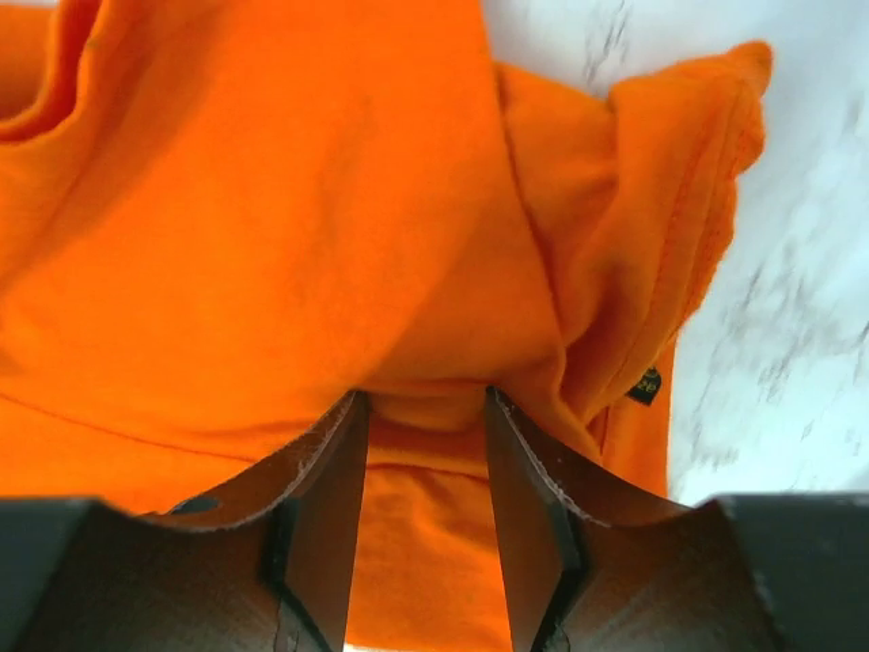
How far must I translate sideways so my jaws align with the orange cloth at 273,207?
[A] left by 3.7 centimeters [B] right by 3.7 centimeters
[A] left by 3.7 centimeters
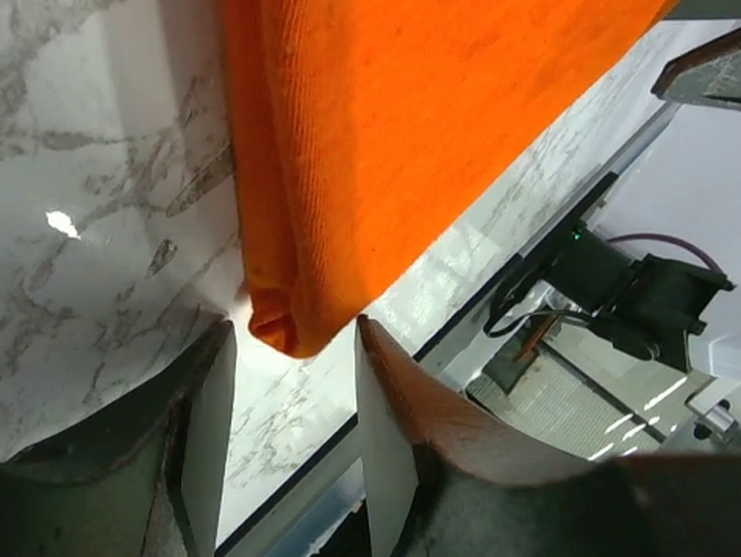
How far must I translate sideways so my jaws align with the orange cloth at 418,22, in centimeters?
right by 2.0 centimeters
